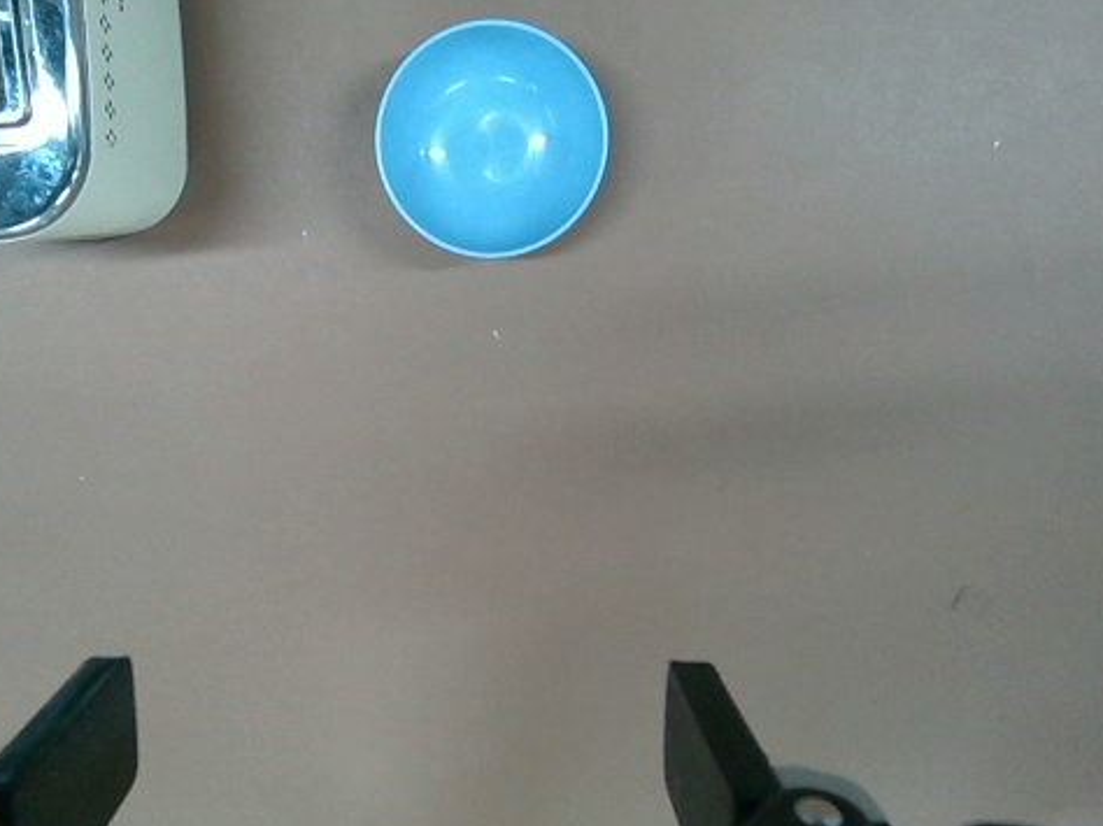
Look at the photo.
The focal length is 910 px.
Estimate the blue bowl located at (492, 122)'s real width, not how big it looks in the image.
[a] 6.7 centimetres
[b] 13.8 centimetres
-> [b] 13.8 centimetres
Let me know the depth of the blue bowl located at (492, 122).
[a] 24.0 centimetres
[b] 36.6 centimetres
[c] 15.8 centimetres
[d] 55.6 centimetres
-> [d] 55.6 centimetres
